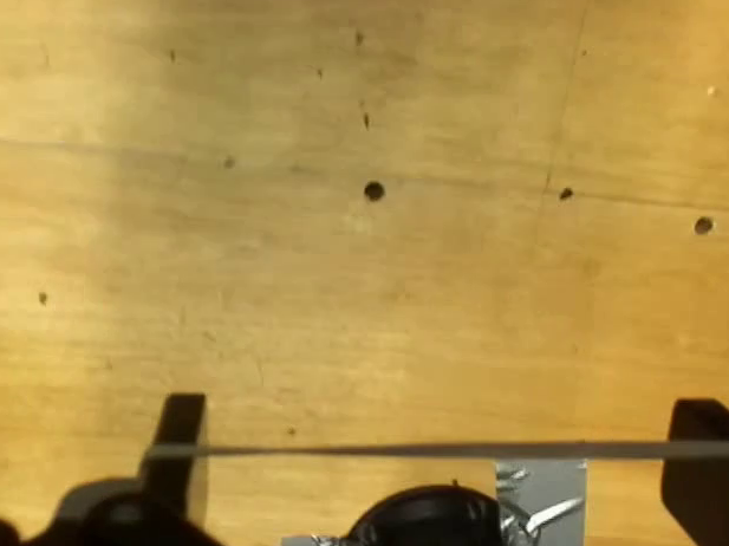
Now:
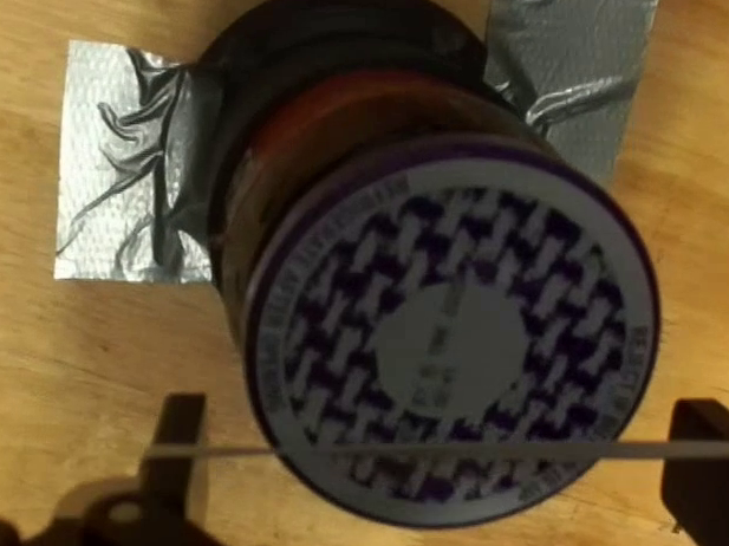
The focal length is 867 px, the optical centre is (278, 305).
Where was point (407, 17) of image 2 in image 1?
[453, 503]
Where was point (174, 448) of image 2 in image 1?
on the gripper
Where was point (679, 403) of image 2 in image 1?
on the gripper
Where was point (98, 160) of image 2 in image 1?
out of view
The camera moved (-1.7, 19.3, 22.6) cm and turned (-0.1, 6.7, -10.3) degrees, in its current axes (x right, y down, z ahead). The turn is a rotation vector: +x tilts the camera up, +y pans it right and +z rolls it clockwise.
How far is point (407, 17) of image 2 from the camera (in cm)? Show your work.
Match in image 1: (453, 503)
Lens distortion: small
Corrected for the turn = (453, 503) rotated by (0.1, -6.7, 10.3) degrees = (313, 517)
Disparity in y = 517 - 17 = 500 px
Pixels from centre = 517 - 305 = 212 px
Depth = (focal length × move down - pixels from centre × move ahead) / disparity = (867 × 19.3 - 212 × 22.6) / 500 = (16733.1 - 4791.2) / 500 = 11941.9 / 500 = 23.9 cm
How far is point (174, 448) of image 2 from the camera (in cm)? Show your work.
Match in image 1: it moves with the camera, so can't triangulate
Depth by eye ≈ 13.4 cm
